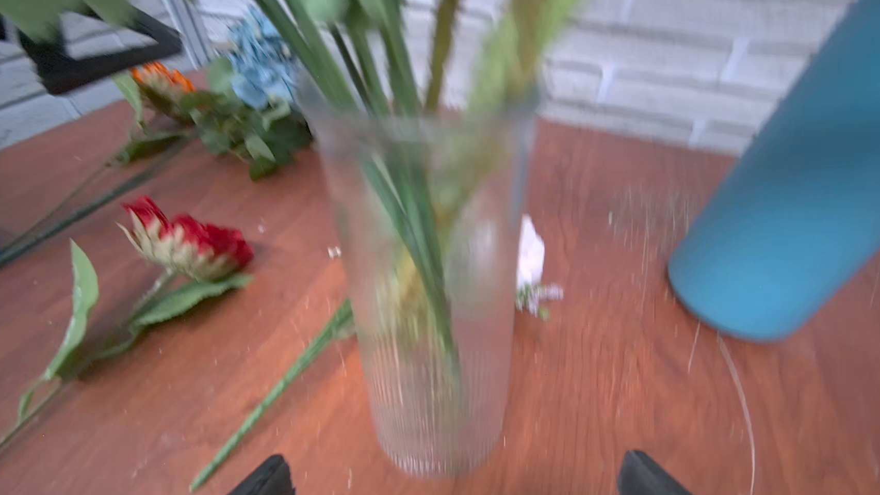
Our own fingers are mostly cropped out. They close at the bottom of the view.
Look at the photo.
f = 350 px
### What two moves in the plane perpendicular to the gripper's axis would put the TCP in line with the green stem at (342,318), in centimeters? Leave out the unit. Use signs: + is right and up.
(-7.8, -5.3)

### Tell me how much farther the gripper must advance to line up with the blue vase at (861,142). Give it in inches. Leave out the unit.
4.9

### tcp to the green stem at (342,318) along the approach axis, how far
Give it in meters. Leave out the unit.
0.150

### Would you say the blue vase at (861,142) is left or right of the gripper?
right

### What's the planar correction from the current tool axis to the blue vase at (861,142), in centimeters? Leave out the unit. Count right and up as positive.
(21.4, 6.3)

